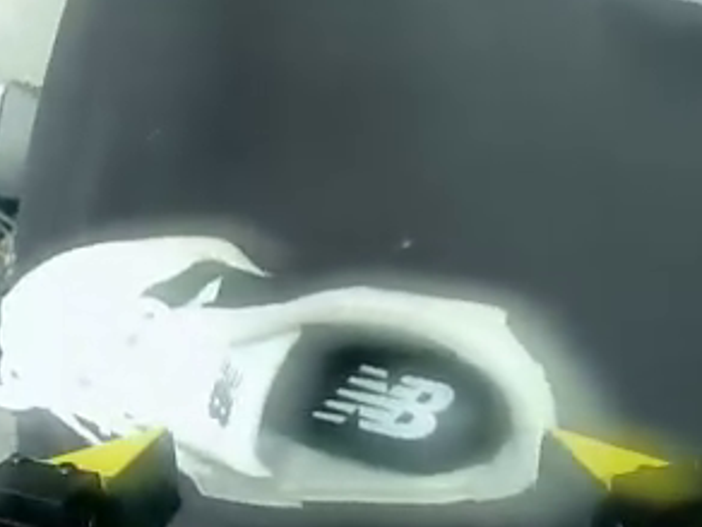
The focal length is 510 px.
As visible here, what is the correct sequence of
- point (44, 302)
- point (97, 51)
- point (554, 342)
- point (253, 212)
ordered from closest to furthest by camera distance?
point (44, 302) < point (554, 342) < point (253, 212) < point (97, 51)

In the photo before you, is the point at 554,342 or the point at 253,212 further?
the point at 253,212

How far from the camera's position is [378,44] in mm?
284

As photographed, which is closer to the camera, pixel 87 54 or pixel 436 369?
pixel 436 369

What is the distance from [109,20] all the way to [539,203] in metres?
0.316

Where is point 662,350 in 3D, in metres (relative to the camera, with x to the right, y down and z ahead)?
(0.179, 0.051, 0.250)

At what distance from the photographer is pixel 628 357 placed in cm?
25.2

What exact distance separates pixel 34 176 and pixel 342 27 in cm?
23.1

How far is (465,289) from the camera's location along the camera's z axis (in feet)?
0.872

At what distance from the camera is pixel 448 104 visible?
0.905 feet

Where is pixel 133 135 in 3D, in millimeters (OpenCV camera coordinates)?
(-139, -80, 295)

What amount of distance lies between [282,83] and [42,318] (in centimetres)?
18.9

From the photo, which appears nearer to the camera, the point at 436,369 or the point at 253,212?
the point at 436,369

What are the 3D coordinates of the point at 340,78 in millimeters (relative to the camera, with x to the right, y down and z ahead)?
(-7, -108, 284)

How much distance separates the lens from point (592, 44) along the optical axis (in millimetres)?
270

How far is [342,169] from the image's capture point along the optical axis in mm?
279

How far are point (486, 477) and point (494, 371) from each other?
39 mm

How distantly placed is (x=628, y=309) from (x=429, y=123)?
6.10 inches

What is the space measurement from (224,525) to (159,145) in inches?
9.18

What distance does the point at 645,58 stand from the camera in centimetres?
26.5

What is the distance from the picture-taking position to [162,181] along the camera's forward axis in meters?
0.290

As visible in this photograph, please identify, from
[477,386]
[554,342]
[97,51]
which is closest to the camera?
[477,386]

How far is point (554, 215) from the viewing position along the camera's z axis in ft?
0.866
